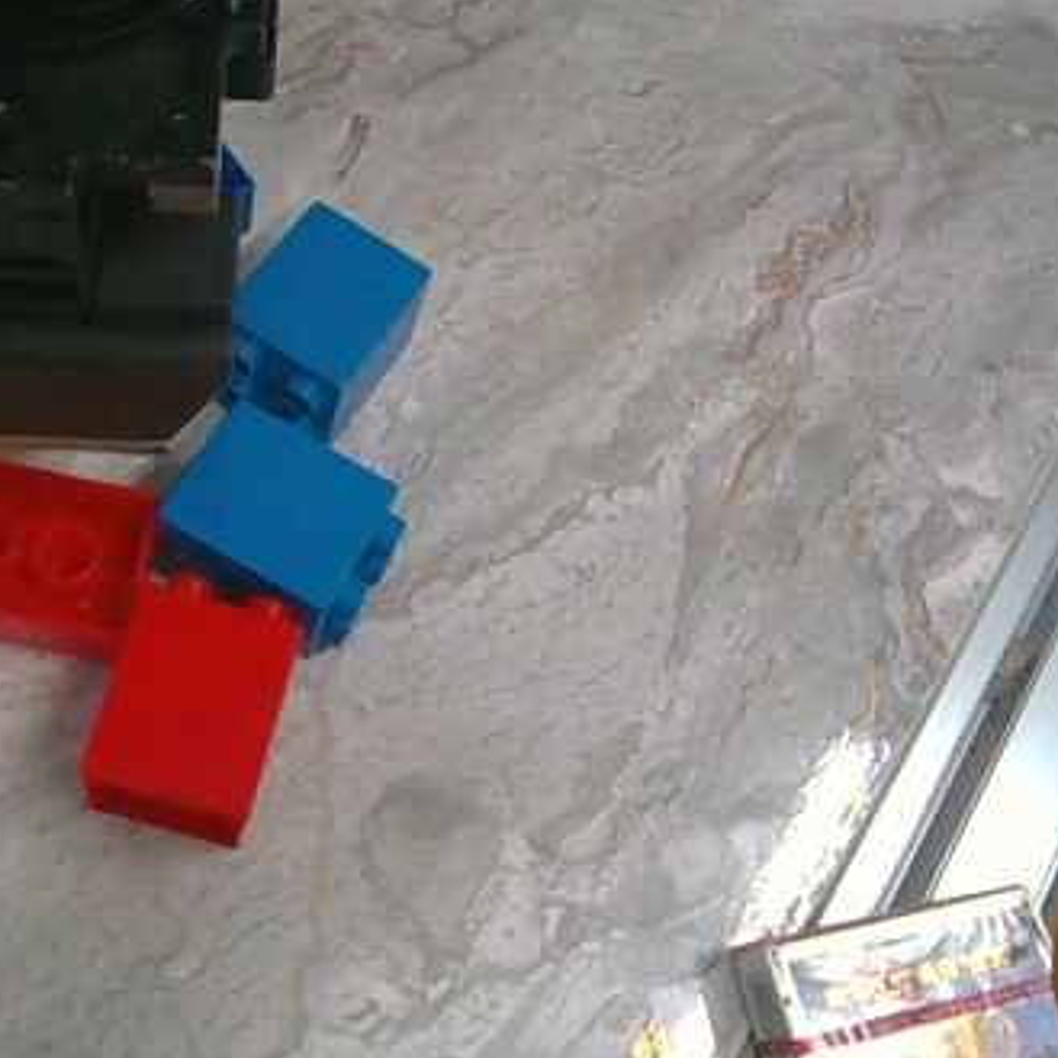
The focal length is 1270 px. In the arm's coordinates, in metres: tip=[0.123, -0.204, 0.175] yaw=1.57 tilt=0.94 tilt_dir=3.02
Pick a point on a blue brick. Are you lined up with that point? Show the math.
Blue brick: pixel (274, 516)
Spot straight below the gripper: (274, 1044)
Gap right in the image ≈ -0.007 m
Gap up in the image ≈ 0.094 m
Image right, in the arm's axes = (cos(yaw), sin(yaw)) = (cos(1.57), sin(1.57)) = (0.001, 1.000)
Image up, in the arm's axes = (-sin(yaw), cos(yaw)) = (-1.000, 0.001)
Move = gap right * image right + gap up * image up = -0.007 * (0.001, 1.000) + 0.094 * (-1.000, 0.001) = (-0.094, -0.007) m
Goal = tip + move = (0.123, -0.204) + (-0.094, -0.007) = (0.029, -0.211) m
Distance to move = sqrt((-0.094)^2 + (-0.007)^2) = 0.094 m
Lined up (within 0.02 m)? 0.094 >= 0.02, so no
